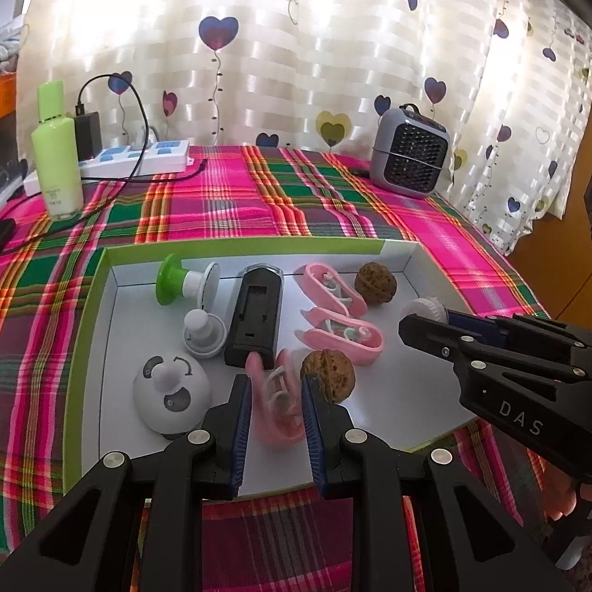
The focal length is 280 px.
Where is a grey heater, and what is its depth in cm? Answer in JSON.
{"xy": [411, 145], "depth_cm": 31.1}
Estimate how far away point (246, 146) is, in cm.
41.3
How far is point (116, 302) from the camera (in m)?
0.17
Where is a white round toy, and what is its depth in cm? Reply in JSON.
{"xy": [173, 391], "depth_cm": 11.5}
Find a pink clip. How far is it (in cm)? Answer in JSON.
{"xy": [358, 339], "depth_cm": 16.0}
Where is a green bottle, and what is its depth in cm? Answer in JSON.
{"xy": [56, 190], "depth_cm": 19.8}
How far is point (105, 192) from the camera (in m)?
0.27
